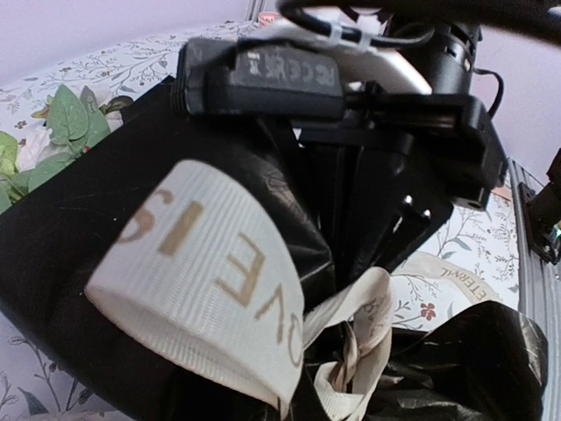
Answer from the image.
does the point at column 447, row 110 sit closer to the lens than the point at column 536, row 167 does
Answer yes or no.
Yes.
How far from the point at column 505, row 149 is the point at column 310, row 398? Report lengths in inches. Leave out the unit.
28.3
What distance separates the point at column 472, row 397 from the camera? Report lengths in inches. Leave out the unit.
4.6
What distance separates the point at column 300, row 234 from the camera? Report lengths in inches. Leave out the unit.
4.7
